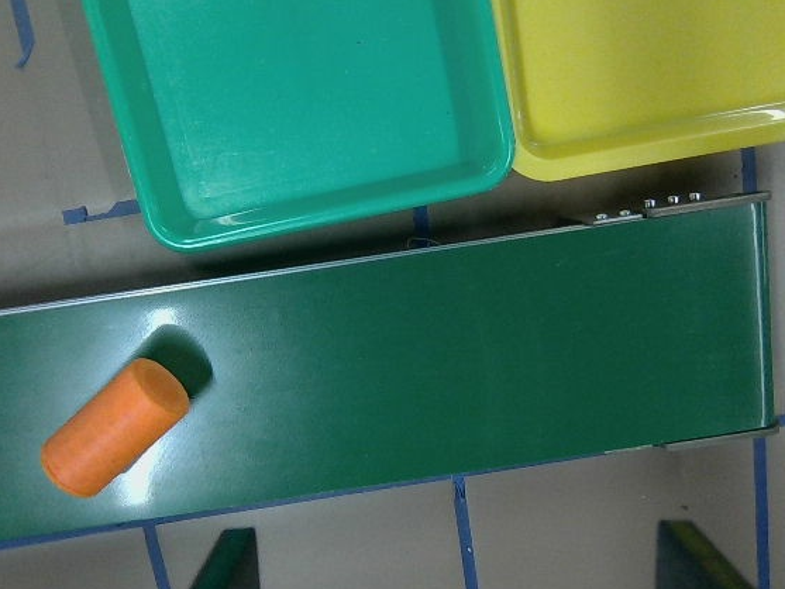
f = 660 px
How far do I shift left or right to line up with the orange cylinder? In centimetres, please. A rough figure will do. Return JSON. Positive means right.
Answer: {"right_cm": -17}
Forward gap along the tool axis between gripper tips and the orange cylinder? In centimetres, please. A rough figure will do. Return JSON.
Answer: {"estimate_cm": 22}
